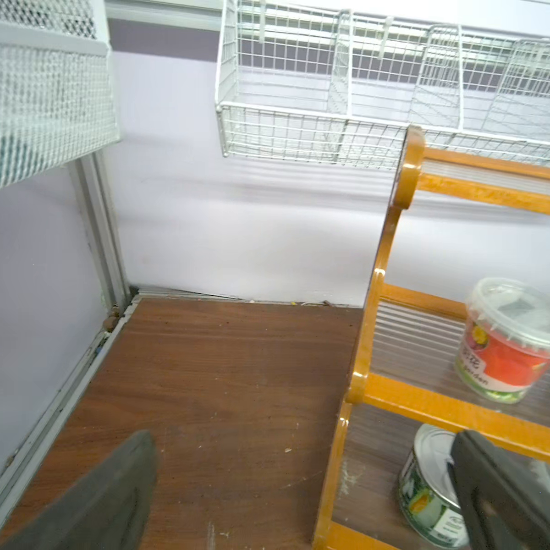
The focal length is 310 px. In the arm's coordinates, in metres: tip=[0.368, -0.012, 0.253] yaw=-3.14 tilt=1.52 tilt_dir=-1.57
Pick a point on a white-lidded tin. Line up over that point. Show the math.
White-lidded tin: pixel (426, 491)
Where the gripper would land: below the image
Gap right in the image ≈ 0.121 m
Gap up in the image ≈ 0.080 m
Image right, in the arm's axes = (cos(yaw), sin(yaw)) = (cos(-3.14), sin(-3.14)) = (-1.000, -0.002)
Image up, in the arm's axes = (-sin(yaw), cos(yaw)) = (0.002, -1.000)
Move = gap right * image right + gap up * image up = 0.121 * (-1.000, -0.002) + 0.080 * (0.002, -1.000) = (-0.121, -0.080) m
New position = tip + move = (0.368, -0.012) + (-0.121, -0.080) = (0.247, -0.092) m
Distance to move = sqrt((-0.121)^2 + (-0.080)^2) = 0.145 m
Lined up to begin with (within 0.02 m)? 0.145 >= 0.02, so no
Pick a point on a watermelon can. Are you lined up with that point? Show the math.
Watermelon can: pixel (524, 327)
Where the gripper would land: below the image
Gap right in the image ≈ 0.148 m
Gap up in the image ≈ 0.100 m
Image right, in the arm's axes = (cos(yaw), sin(yaw)) = (cos(-3.14), sin(-3.14)) = (-1.000, -0.002)
Image up, in the arm's axes = (-sin(yaw), cos(yaw)) = (0.002, -1.000)
Move = gap right * image right + gap up * image up = 0.148 * (-1.000, -0.002) + 0.100 * (0.002, -1.000) = (-0.148, -0.100) m
New position = tip + move = (0.368, -0.012) + (-0.148, -0.100) = (0.220, -0.112) m
Distance to move = sqrt((-0.148)^2 + (-0.100)^2) = 0.179 m
Lined up (within 0.02 m)? 0.179 >= 0.02, so no
